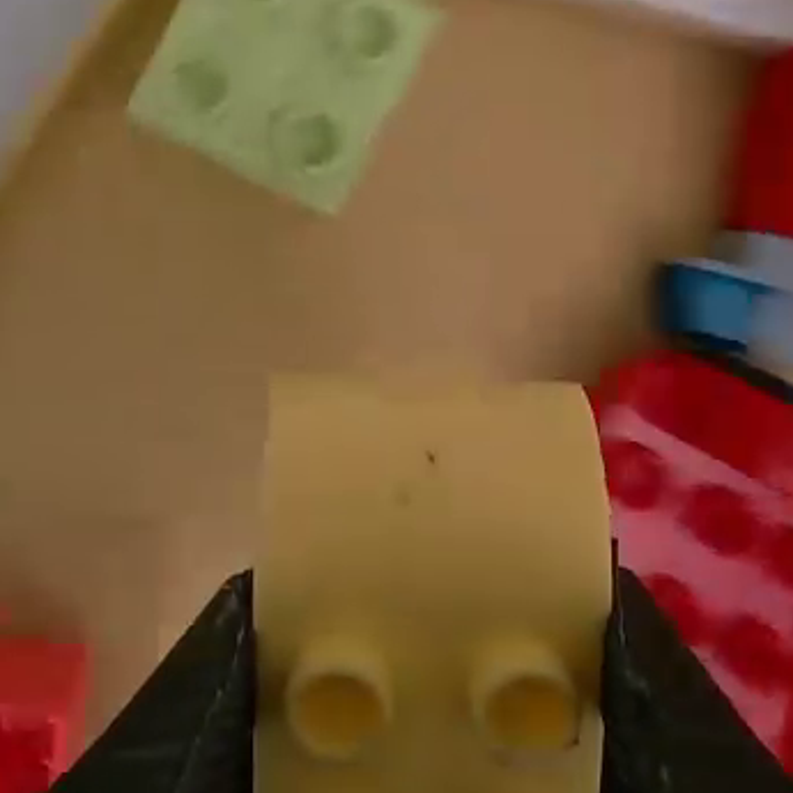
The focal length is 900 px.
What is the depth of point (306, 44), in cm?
11.9
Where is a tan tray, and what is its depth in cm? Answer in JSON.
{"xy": [44, 442], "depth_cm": 13.8}
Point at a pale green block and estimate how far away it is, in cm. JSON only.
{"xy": [279, 70], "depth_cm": 11.9}
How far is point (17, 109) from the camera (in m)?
0.132
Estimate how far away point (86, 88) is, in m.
0.133
